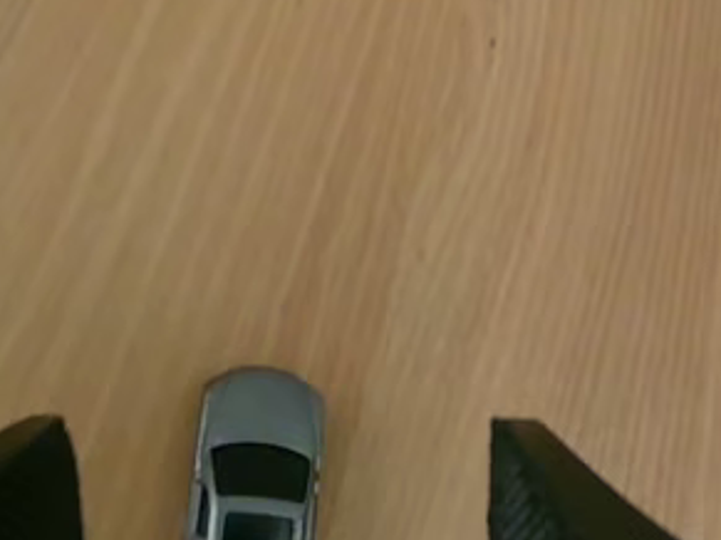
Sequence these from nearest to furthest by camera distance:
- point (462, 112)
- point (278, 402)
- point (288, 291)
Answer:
1. point (278, 402)
2. point (288, 291)
3. point (462, 112)

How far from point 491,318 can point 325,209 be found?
4.8 cm

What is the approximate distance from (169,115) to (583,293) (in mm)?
112

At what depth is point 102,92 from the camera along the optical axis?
0.761 ft

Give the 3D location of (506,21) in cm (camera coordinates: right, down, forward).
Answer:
(4.1, -6.9, 26.1)

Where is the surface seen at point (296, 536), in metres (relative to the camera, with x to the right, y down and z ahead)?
(-0.012, 0.052, 0.192)

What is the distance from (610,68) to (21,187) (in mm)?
158

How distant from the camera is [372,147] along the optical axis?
242mm

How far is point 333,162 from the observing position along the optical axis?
0.784ft

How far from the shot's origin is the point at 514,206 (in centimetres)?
24.6

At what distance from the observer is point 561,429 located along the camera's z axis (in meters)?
0.231

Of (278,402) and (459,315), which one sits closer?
(278,402)

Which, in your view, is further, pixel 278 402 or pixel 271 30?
pixel 271 30

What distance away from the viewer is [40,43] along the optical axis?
232 mm

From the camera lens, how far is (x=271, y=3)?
0.248 metres

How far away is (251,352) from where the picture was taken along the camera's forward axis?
0.727 ft

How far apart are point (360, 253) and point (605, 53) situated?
95 millimetres
